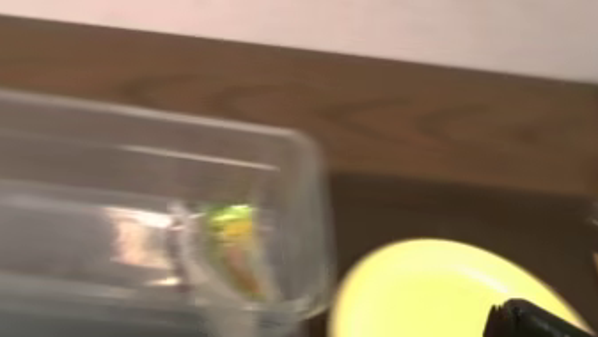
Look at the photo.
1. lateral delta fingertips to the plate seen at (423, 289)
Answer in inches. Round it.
right 6
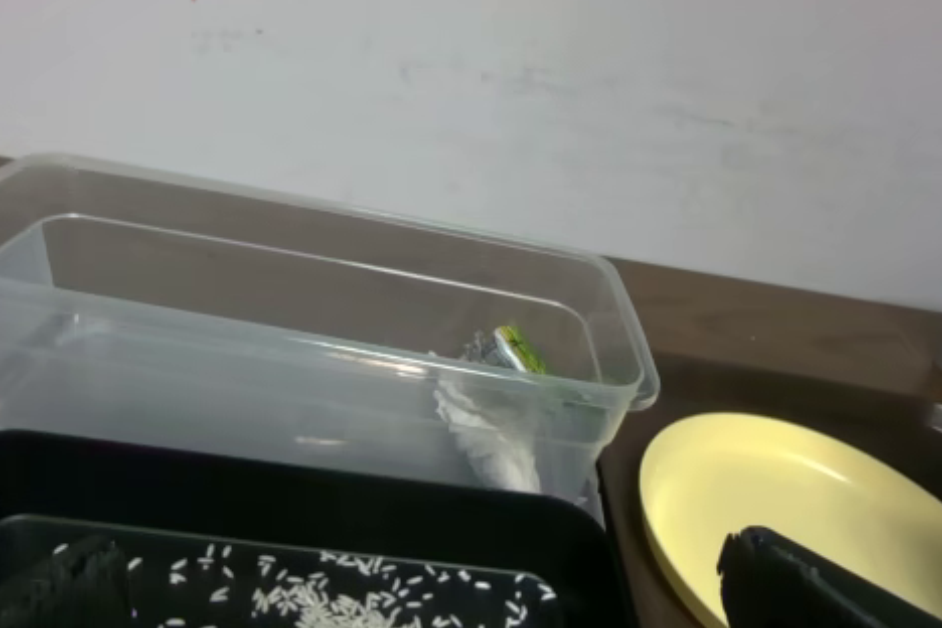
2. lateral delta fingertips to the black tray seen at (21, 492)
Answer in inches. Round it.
left 7
